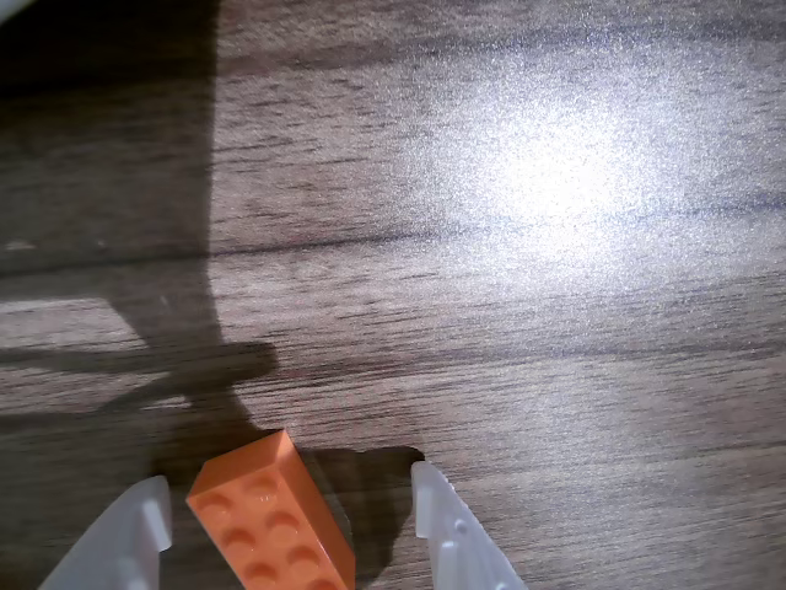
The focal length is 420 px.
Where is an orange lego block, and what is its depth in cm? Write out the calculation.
Pixel: (254, 498)
Edge pixels: (224, 556), (323, 501)
Size in pixels = √((323 − 224)² + (556 − 501)²) = 113 px
Real size ≈ 2.1 cm
Distance from the camera = focal length × real size / size in pixels = 420 × 2.1 / 113 = 7.8 cm
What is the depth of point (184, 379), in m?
0.084
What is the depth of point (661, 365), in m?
0.090
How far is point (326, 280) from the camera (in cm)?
8.2
